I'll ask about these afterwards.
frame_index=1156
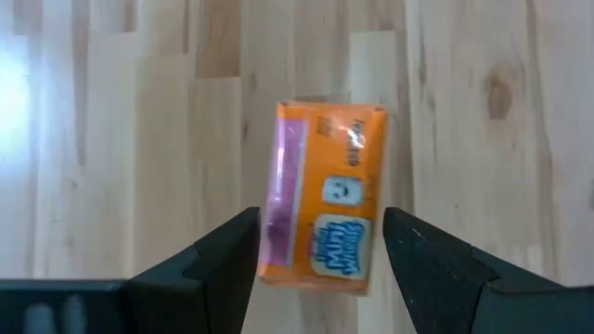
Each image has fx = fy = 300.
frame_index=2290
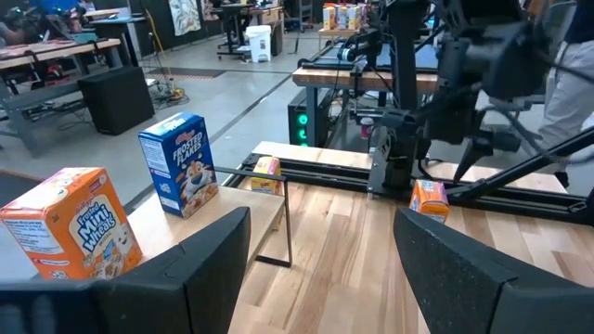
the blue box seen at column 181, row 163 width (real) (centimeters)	8
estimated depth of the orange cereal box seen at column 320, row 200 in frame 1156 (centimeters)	11
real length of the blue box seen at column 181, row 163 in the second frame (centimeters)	13
